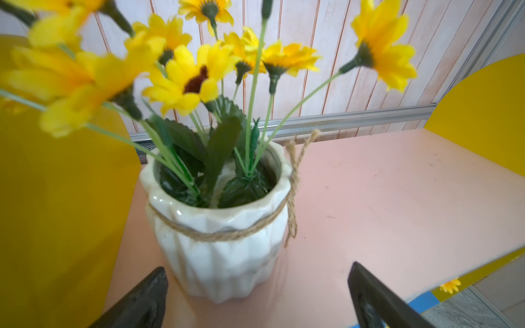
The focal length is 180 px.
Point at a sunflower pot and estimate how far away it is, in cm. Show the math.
Pixel: (219, 270)
Endpoints: (154, 233), (287, 217)
Size in the image = sqrt((287 - 154)**2 + (233 - 217)**2) = 134 px
True size ~ 7.0 cm
Depth = focal length * true size / size in the image = 180 * 7.0 / 134 = 9.4 cm
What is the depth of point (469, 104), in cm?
28.8
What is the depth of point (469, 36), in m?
0.466
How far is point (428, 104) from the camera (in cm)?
56.1
